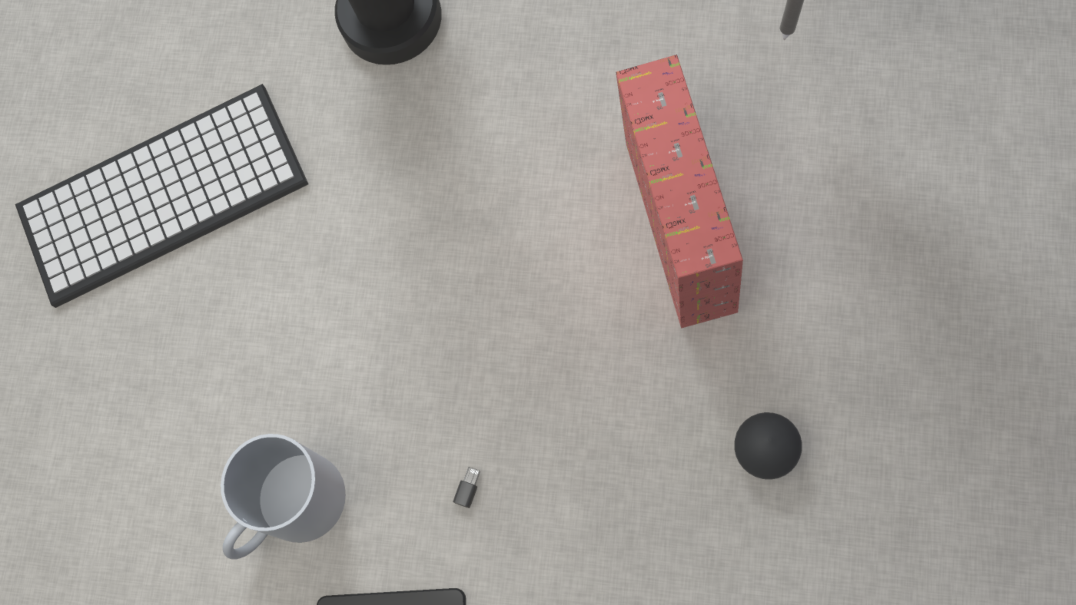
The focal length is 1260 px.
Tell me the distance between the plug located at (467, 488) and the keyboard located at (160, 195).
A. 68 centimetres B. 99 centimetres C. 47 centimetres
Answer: C
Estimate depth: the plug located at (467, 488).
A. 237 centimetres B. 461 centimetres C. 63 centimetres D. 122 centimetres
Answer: D
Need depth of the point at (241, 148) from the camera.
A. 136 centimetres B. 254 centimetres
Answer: A
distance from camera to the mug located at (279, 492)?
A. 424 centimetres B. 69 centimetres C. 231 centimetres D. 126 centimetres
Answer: D
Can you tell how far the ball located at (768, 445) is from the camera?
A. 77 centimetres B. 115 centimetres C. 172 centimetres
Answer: B
